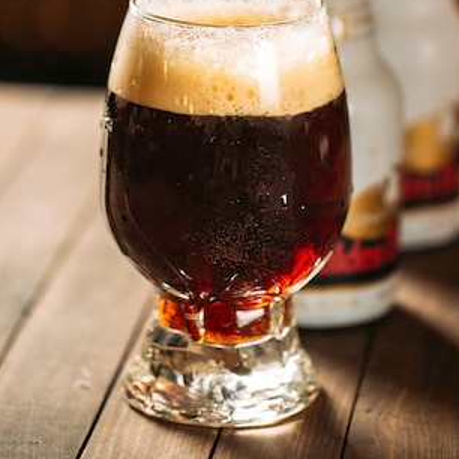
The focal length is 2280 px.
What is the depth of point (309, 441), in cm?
81.5
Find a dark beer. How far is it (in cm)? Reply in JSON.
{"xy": [225, 206], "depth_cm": 80.4}
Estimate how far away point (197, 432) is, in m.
0.821
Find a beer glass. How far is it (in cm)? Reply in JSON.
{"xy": [224, 189], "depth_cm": 80.3}
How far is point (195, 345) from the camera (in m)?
0.843
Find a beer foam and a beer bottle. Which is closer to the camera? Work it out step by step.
Beer foam: pixel (225, 50), depth ≈ 79.8 cm
Beer bottle: pixel (368, 108), depth ≈ 90.6 cm
Comparison: 79.8 < 90.6
Closer: beer foam
